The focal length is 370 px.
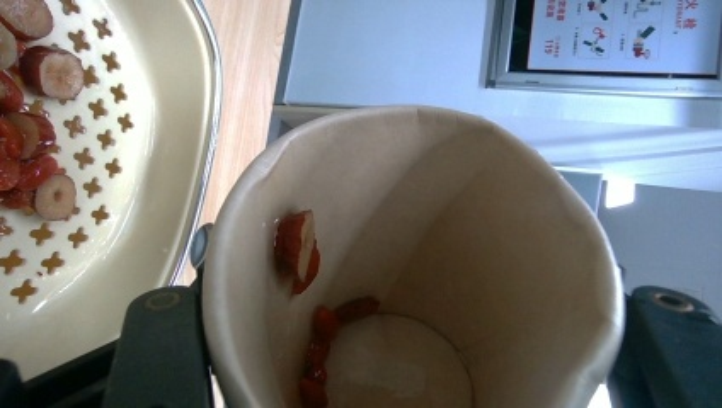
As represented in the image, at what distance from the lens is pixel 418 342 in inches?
5.36

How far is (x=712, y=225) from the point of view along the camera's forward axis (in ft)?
5.864

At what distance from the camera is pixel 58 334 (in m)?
0.121

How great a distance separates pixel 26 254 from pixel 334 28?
5.306 ft

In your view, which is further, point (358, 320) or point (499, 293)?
point (358, 320)

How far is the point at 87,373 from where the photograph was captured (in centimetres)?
6.3

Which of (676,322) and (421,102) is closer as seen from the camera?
(676,322)

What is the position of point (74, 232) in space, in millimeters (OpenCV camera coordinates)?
(-101, 10, 130)

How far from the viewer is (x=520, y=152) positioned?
0.088m

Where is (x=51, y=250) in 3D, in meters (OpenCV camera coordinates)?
(-0.103, 0.016, 0.123)

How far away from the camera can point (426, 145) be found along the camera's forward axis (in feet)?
0.317

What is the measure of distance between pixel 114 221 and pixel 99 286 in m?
0.025

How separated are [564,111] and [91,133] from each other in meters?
1.485

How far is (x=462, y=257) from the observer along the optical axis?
11.6cm

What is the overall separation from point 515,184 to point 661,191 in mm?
2293

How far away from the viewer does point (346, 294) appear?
0.138 meters

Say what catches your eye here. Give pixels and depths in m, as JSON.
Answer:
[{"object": "cup", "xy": [477, 221], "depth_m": 0.104}]

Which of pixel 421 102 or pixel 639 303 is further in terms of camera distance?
pixel 421 102
